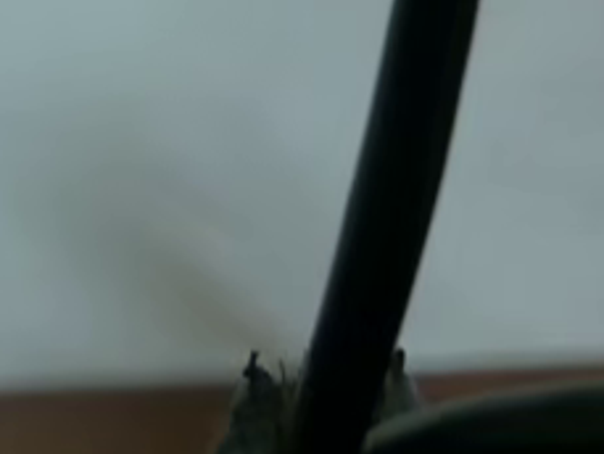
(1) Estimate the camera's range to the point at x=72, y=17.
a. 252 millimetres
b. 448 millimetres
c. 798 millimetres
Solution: a.
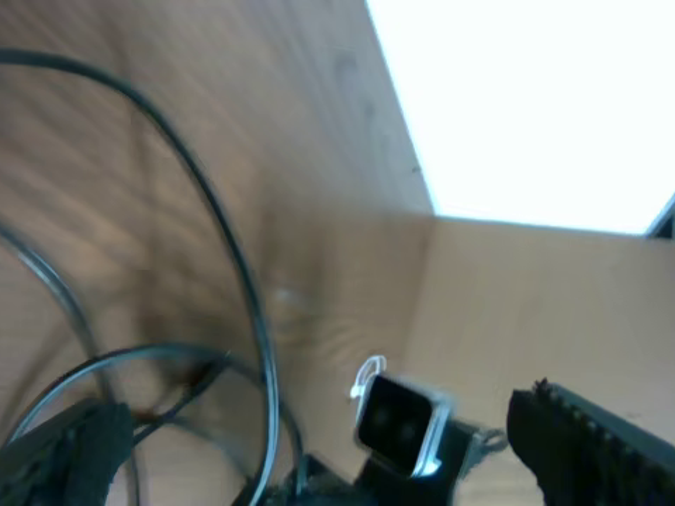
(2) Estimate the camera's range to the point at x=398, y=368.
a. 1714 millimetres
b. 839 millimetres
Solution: b.
